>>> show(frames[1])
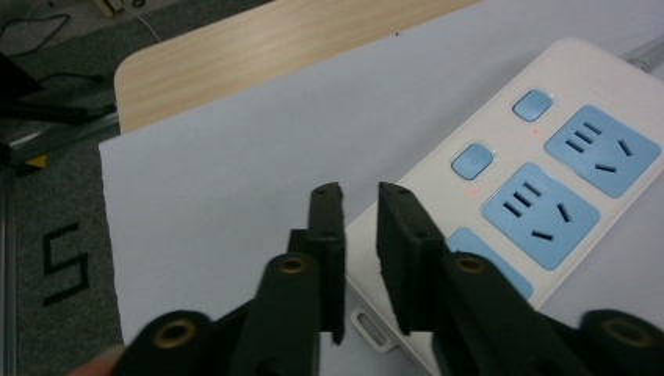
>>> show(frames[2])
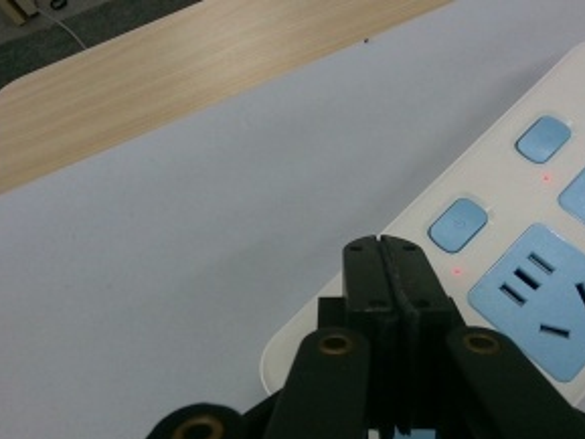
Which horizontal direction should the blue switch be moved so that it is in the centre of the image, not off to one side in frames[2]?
Left.
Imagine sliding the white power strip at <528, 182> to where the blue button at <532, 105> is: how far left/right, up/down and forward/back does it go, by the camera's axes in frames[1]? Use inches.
0.4 in right, 1.4 in up, 0.6 in forward.
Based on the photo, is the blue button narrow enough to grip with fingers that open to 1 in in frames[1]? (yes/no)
Yes.
